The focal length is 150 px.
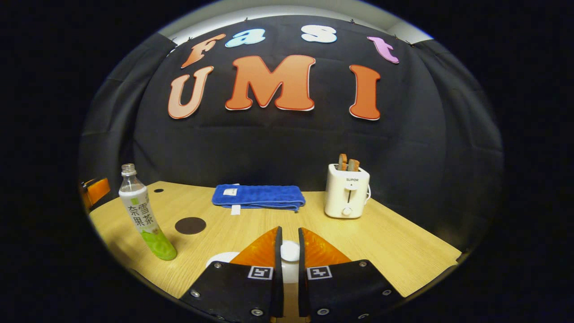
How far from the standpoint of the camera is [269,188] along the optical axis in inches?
25.00

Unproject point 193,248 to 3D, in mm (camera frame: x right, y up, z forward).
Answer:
(-213, -214, 222)

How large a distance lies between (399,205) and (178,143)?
4.058ft

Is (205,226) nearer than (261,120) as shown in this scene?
Yes

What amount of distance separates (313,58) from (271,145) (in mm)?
527

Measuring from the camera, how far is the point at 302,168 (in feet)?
2.137

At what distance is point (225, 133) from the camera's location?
1.957 feet

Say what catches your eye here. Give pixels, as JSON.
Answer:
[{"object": "table", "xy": [403, 251]}]

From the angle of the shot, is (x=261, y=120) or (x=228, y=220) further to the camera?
(x=261, y=120)

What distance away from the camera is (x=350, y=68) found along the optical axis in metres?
0.488

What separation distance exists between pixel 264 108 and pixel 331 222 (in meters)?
0.557

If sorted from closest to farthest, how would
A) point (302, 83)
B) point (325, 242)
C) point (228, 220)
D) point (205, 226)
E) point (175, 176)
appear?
point (325, 242), point (205, 226), point (228, 220), point (302, 83), point (175, 176)

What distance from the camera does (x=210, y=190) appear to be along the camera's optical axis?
0.626m

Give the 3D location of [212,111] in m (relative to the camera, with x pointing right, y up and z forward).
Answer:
(-0.347, 0.286, 0.561)

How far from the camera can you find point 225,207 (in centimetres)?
47.5

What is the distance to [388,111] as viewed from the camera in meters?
0.538

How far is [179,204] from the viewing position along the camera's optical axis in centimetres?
42.5

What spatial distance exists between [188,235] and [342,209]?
17.68 inches
